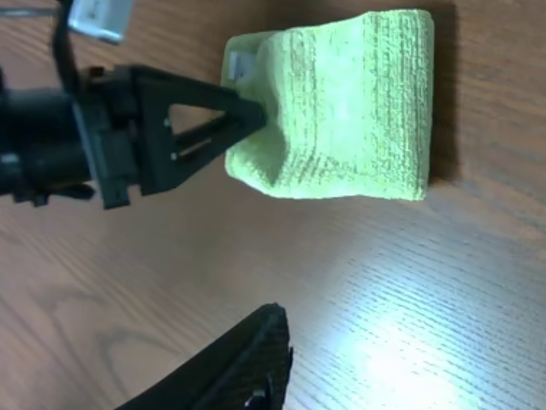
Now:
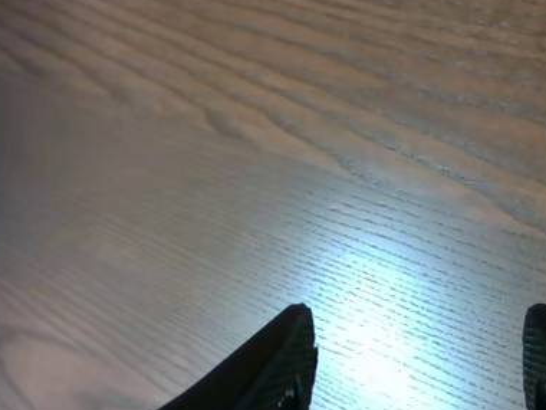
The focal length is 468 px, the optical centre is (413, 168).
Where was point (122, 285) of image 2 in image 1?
[226, 299]
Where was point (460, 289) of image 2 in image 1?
[531, 322]
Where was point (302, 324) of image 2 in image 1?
on the gripper
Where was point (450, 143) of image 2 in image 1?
[528, 194]
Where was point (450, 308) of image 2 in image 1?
[521, 338]
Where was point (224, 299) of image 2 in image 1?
[317, 318]
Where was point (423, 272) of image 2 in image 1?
[498, 304]
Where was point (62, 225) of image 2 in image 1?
[180, 243]
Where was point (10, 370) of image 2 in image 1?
[117, 368]
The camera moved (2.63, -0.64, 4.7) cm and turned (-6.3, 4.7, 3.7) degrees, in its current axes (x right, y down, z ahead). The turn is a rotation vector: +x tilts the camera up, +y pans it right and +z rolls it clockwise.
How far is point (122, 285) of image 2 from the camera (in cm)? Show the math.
Match in image 1: (226, 299)
Lens distortion: small
Without the rotation = (226, 299) rotated by (6.3, -4.7, -3.7) degrees = (193, 262)
Shift in x = 193 − 122 = 71 px
Pixels from centre = 193 − 413 = -220 px
Depth = (focal length × move right − pixels from centre × move ahead) / shift = (468 × 2.63 − (-220) × 4.7) / 71 = (1230.84 − (-1034)) / 71 = 2264.84 / 71 = 31.9 cm
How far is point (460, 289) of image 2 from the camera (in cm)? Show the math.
Match in image 1: (531, 322)
Lens distortion: small
Without the rotation = (531, 322) rotated by (6.3, -4.7, -3.7) degrees = (496, 258)
Shift in x = 496 − 460 = 36 px
Pixels from centre = 496 − 413 = 83 px
Depth = (focal length × move right − pixels from centre × move ahead) / shift = (468 × 2.63 − 83 × 4.7) / 36 = (1230.84 − 390.1) / 36 = 840.74 / 36 = 23.4 cm
